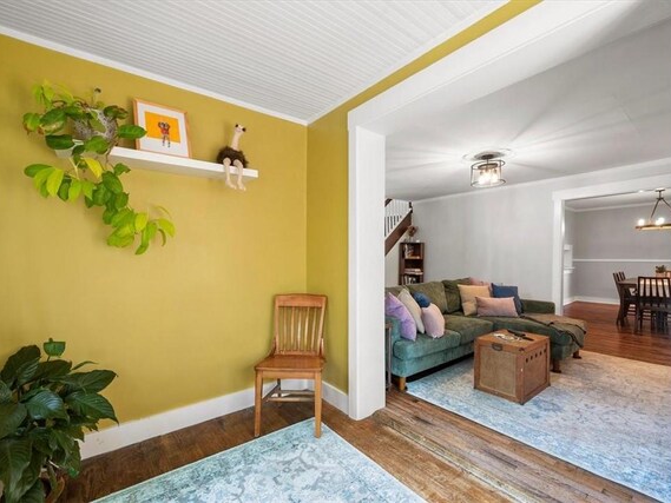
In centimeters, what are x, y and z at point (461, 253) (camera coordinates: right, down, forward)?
(261, 5, 625)

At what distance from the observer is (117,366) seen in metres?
2.05

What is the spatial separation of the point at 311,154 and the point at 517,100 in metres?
1.79

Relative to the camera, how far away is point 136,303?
83.6 inches

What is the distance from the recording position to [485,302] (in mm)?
4205

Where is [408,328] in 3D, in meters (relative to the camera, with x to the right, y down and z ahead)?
(0.73, 0.77, 3.04)

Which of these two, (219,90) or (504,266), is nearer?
(219,90)

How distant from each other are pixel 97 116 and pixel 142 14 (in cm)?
60

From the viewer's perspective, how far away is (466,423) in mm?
2316

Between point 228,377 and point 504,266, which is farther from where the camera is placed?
point 504,266

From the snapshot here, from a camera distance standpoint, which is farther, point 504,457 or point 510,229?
point 510,229

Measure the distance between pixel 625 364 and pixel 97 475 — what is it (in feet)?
16.6

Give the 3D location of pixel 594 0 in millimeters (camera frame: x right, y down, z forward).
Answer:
(1059, -1024, 1229)

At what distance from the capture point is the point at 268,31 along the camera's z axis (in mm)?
1732

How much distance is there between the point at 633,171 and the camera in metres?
4.20

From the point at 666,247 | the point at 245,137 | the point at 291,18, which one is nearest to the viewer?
the point at 291,18

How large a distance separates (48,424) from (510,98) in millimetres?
3603

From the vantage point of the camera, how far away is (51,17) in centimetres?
165

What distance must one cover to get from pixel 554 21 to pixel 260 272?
241 cm

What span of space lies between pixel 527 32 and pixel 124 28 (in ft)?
6.98

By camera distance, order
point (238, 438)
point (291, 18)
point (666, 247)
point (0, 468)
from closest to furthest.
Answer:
1. point (0, 468)
2. point (291, 18)
3. point (238, 438)
4. point (666, 247)

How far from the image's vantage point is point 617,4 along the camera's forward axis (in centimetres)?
119

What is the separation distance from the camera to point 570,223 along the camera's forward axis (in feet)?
27.4
